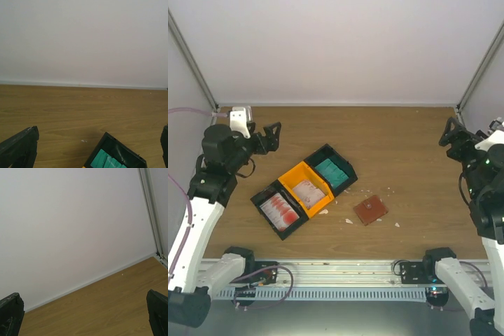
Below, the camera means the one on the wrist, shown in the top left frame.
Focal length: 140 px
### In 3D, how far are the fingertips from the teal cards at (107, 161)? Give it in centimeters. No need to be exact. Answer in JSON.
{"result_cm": 38}

